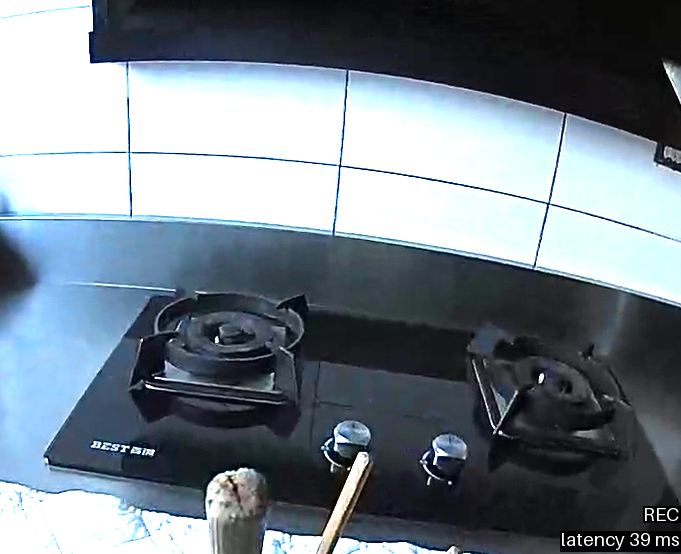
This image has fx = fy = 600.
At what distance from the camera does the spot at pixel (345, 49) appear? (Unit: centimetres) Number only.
79.0
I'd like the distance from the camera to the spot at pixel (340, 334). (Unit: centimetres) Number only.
88.8
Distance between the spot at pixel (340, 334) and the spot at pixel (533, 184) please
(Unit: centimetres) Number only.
38.7
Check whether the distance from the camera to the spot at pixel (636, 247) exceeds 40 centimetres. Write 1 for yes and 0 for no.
1
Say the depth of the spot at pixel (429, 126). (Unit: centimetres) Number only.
88.9
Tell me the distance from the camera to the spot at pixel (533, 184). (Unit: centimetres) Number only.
90.9
